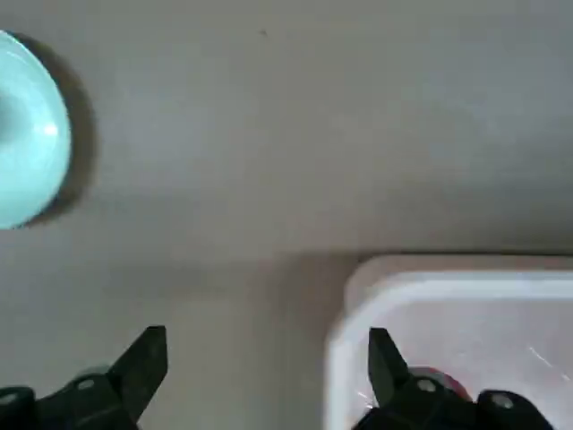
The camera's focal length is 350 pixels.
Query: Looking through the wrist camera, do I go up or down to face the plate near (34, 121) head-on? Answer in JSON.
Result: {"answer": "up"}
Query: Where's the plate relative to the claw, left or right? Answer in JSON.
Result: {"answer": "left"}
